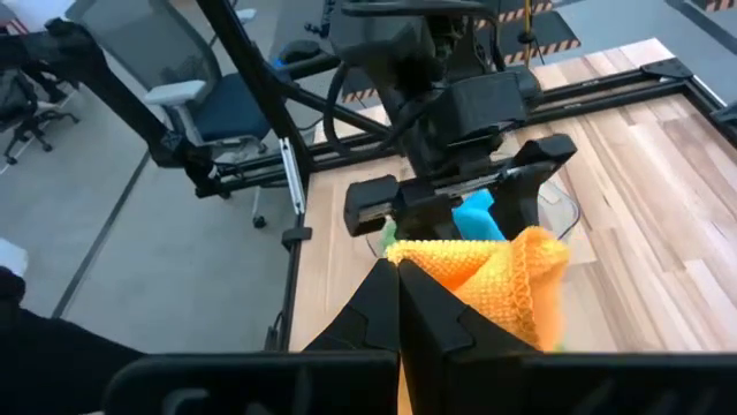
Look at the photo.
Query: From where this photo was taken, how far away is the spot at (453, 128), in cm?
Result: I'd say 24.1 cm.
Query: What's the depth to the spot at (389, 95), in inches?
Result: Approximately 11.8 in.
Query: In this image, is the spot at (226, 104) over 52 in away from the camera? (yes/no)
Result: yes
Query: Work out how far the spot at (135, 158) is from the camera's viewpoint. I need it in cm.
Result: Approximately 276.0 cm.
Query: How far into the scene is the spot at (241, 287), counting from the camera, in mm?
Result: It's roughly 1728 mm from the lens.
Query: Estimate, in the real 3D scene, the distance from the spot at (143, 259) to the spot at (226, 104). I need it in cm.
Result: Around 102.1 cm, point to point.
